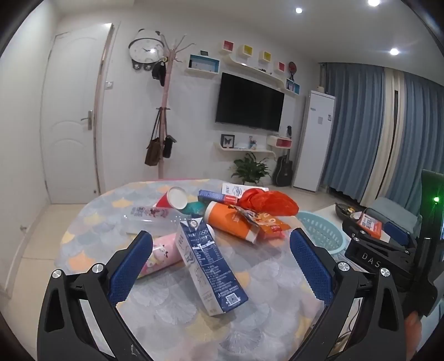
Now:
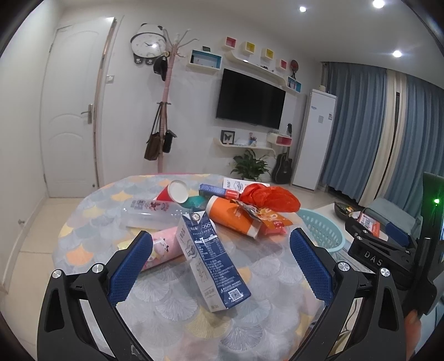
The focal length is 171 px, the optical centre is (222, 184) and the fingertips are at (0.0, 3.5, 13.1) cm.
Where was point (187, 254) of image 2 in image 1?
[186, 260]
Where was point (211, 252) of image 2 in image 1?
[208, 258]
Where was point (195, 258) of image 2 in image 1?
[193, 263]
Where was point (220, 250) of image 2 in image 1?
[217, 256]
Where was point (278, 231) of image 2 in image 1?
[277, 235]
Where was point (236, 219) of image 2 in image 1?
[234, 224]
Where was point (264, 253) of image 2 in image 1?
[263, 258]
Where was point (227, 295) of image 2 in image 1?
[224, 300]
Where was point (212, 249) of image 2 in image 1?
[210, 255]
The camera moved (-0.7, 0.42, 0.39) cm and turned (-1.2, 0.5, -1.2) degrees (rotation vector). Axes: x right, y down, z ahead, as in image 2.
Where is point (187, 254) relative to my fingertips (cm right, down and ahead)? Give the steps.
Same point in image 1: (186, 260)
Lens distortion: small
With the camera's turn undone = (186, 260) rotated by (1.2, -0.5, 1.2) degrees = (183, 255)
Parallax in x = 183 - 187 = -4 px, too small to triangulate
Depth: about 21.1 cm
Right of the camera: about -4.6 cm
Down from the camera: about 9.4 cm
Offset = (right, down, depth) - fingertips = (-4.6, 9.4, 21.1) - (0.0, 3.5, 13.1) = (-4.6, 5.9, 8.0) cm
If I closed now, would that point be between the fingertips? no
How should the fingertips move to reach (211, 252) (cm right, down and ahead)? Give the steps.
Same point in image 1: (208, 258)
Lens distortion: small
With the camera's turn undone = (208, 258) rotated by (1.2, -0.5, 1.2) degrees = (205, 254)
Parallax in x = 205 - 211 = -6 px, too small to triangulate
Depth: about 19.6 cm
Right of the camera: about -1.3 cm
Down from the camera: about 8.3 cm
Offset = (right, down, depth) - fingertips = (-1.3, 8.3, 19.6) - (0.0, 3.5, 13.1) = (-1.3, 4.8, 6.5) cm
If I closed now, would that point be between the fingertips? no
